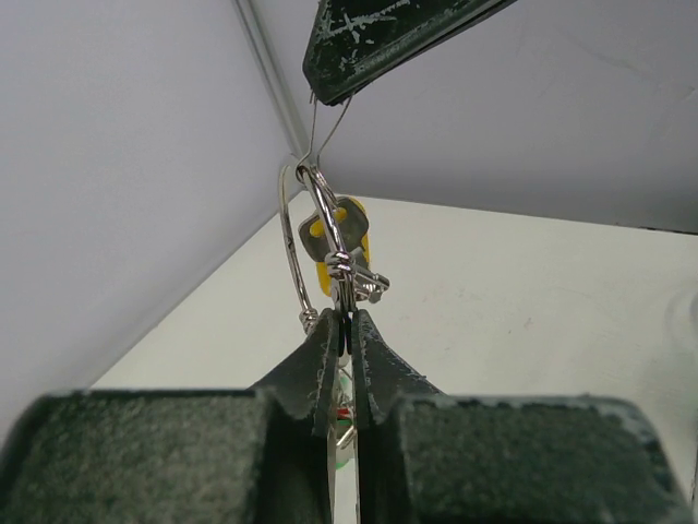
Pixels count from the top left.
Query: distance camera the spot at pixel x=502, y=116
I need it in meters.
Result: 0.624
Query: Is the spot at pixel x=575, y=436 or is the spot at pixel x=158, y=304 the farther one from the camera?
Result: spot at pixel x=158, y=304
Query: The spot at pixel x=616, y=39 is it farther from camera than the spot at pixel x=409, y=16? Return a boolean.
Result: true
